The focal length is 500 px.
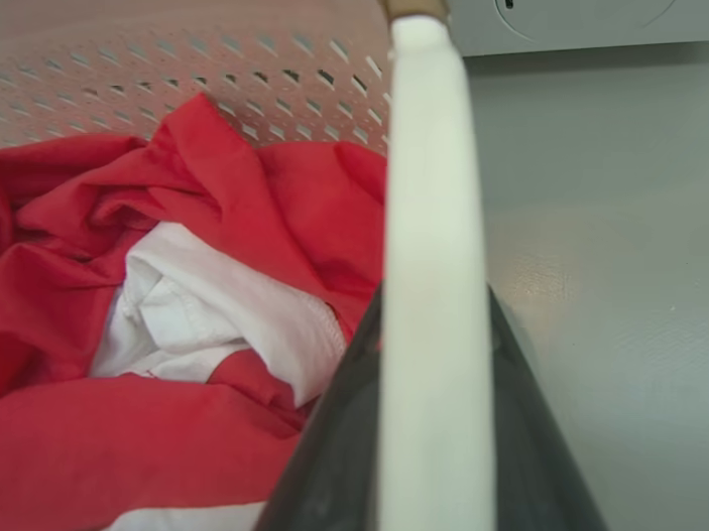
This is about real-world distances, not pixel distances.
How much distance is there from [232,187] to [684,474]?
0.21 metres

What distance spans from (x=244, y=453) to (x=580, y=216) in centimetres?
17.3

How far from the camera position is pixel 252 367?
180mm

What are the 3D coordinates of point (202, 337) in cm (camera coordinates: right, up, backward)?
(-5.3, -2.6, -19.0)

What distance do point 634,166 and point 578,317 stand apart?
78 millimetres

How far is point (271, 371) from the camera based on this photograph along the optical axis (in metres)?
0.17

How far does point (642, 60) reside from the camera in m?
0.23

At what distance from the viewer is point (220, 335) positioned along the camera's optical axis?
18.8 centimetres

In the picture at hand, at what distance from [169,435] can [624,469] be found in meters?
0.17

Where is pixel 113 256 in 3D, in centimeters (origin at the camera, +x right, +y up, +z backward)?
(-9.4, 0.3, -21.9)

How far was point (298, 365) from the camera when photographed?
6.71 inches

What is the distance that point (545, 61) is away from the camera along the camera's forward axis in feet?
0.81

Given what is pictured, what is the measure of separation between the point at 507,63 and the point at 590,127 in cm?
5.7

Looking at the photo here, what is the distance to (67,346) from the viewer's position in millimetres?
208

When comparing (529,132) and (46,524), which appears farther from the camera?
(529,132)

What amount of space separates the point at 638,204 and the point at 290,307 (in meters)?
0.16

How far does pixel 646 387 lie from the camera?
192 mm

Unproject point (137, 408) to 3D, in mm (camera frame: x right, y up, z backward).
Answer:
(-71, -48, -181)

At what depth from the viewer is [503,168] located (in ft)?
0.79
